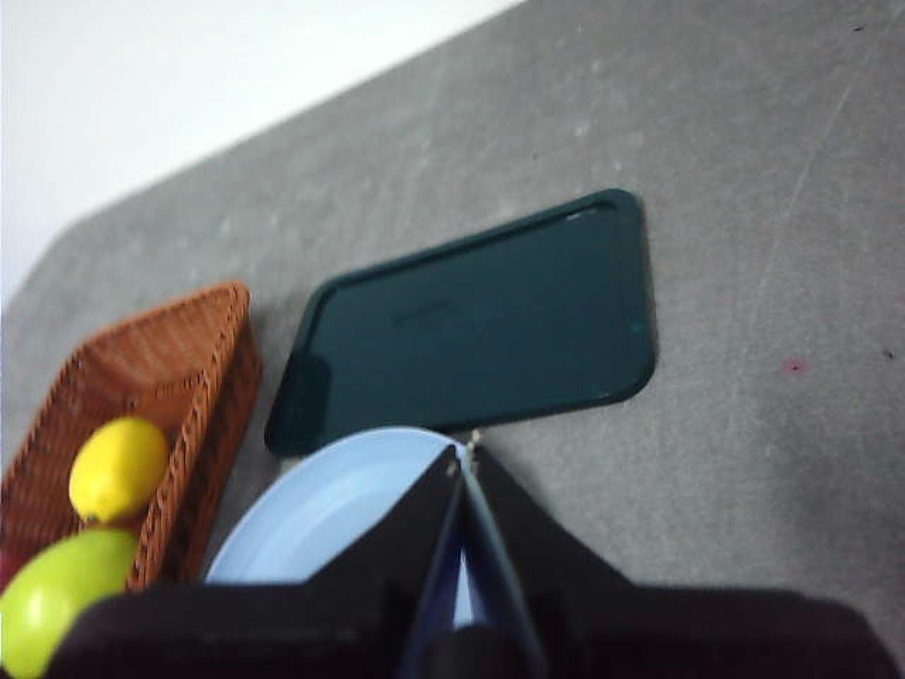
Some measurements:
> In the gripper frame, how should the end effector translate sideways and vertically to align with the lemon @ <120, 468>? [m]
It's 0.222 m to the left and 0.158 m down.
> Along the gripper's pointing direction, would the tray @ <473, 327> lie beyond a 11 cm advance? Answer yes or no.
Yes.
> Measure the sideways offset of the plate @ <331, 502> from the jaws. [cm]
Probably 7.8 cm to the left.
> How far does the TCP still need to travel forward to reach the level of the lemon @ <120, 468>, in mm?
That'd be 253 mm.
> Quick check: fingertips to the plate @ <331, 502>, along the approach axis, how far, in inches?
The plate @ <331, 502>: 8.3 in.
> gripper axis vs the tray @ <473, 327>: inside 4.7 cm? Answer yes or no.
No.
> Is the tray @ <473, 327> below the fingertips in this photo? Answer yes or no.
No.
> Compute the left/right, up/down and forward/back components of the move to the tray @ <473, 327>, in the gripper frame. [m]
In the end effector's own frame, reaching the tray @ <473, 327> takes a move of 0.006 m to the right, 0.070 m down and 0.280 m forward.
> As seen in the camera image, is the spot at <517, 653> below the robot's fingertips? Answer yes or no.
Yes.
